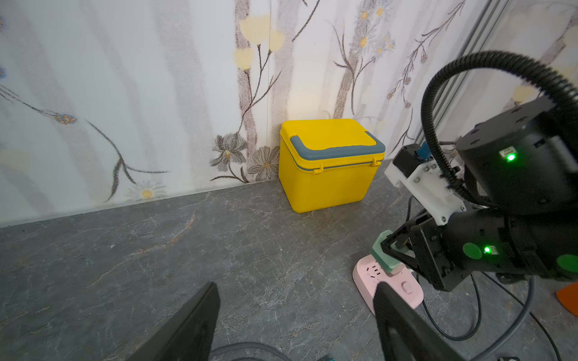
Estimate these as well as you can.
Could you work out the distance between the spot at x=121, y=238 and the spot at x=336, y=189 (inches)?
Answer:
16.9 inches
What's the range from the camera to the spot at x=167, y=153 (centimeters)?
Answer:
Roughly 43.8 centimeters from the viewpoint.
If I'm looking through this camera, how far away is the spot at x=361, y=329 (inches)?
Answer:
Looks like 12.5 inches.
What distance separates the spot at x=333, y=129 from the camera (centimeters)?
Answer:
I'd say 47.7 centimeters.
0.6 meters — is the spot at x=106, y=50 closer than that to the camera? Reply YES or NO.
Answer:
YES
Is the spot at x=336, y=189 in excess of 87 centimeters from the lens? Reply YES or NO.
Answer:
NO
